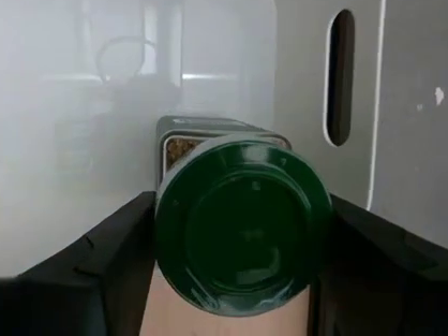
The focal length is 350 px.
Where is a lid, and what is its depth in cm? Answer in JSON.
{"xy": [245, 207], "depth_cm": 8.2}
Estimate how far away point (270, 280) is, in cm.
8.5
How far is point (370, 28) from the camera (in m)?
0.133
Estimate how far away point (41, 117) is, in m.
0.184
